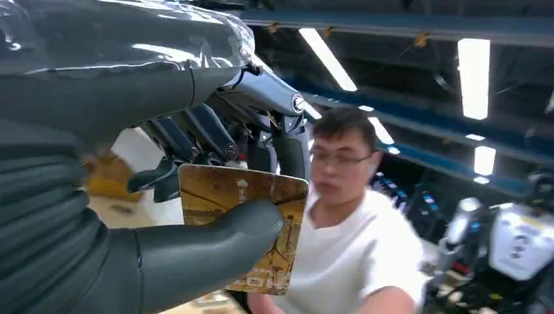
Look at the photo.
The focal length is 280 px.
Tell me the distance from the viewpoint to the spot at pixel (494, 216). Report lengths in m. Answer: 1.53 m
How far does the spot at pixel (442, 301) lie from the point of view of this shot? Report lengths in m. Answer: 1.72 m
If you measured straight from the spot at pixel (494, 216) to the spot at pixel (442, 301) with a ruler, what would you get? Report lengths in m. Answer: 0.62 m
